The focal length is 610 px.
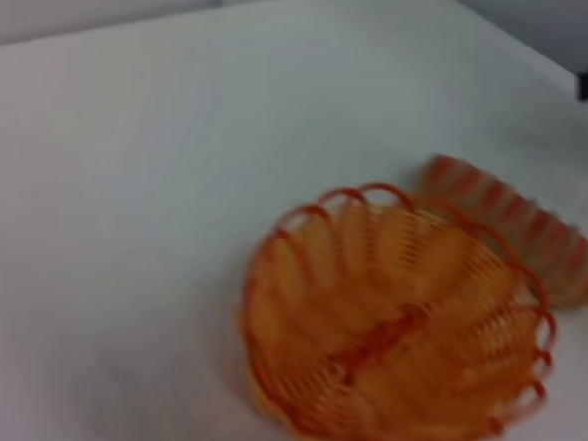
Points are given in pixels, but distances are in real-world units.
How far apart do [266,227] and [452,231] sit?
101 mm

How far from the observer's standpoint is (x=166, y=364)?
253mm

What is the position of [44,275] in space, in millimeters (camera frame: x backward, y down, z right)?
(-263, 24, -108)

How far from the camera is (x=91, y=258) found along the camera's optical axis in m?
0.278

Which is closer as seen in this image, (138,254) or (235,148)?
(138,254)

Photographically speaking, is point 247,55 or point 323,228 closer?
point 323,228

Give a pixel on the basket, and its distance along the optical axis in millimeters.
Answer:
(396,352), 296 millimeters

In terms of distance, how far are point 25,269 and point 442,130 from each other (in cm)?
35.1

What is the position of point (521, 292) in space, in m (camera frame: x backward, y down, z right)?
(-0.323, 0.038, 0.119)

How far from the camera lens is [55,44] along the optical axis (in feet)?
1.281

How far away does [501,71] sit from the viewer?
25.62 inches

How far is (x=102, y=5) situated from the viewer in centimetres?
42.0

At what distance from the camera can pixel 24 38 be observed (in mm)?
386

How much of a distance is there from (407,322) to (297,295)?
60mm

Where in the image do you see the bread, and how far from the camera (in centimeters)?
(517, 242), 37.0 centimeters

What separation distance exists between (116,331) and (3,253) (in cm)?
6.1

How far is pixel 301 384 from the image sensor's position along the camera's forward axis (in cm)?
26.3

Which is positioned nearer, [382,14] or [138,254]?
[138,254]

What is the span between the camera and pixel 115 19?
0.437 metres
